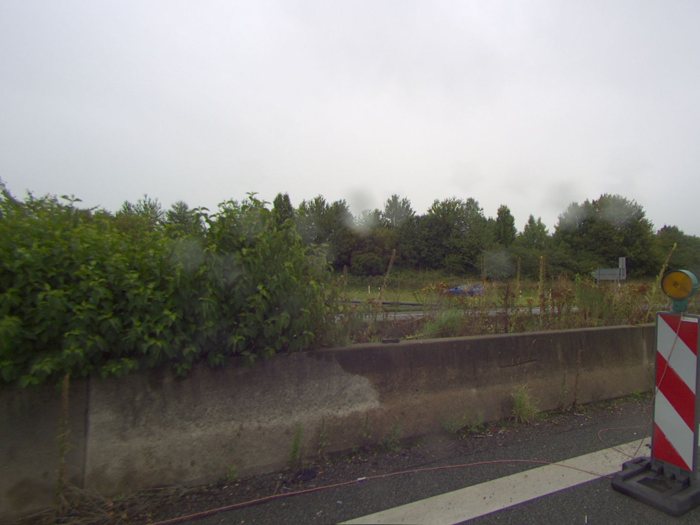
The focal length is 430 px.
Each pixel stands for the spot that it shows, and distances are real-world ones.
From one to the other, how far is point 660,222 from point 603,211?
15.0m

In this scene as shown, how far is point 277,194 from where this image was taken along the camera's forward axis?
6354 centimetres

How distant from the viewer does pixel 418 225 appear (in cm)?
5689

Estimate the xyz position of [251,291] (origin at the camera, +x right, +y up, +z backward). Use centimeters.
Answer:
(-74, -21, -330)

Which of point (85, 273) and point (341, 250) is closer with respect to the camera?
point (85, 273)

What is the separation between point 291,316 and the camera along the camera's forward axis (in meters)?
3.43

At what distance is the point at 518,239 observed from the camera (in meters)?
60.6

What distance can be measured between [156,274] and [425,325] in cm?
280

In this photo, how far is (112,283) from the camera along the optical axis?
117 inches

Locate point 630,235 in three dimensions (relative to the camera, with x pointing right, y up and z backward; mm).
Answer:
(36552, 3410, -54109)

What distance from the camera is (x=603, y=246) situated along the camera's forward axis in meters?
54.1

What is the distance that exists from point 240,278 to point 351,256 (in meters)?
53.8

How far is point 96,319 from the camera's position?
2.83m

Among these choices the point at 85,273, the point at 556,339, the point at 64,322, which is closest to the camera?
the point at 64,322

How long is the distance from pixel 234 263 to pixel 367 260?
170 feet

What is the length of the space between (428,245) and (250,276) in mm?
54568

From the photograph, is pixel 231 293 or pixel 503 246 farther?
pixel 503 246

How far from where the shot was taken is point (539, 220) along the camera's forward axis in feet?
204

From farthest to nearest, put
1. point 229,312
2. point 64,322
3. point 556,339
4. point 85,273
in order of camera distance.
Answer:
point 556,339 → point 229,312 → point 85,273 → point 64,322

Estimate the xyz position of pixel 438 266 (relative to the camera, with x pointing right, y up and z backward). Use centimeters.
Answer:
(1166, -48, -5576)

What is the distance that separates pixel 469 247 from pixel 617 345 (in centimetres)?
5143

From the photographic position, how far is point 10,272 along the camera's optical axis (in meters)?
2.72

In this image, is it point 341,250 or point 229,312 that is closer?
point 229,312
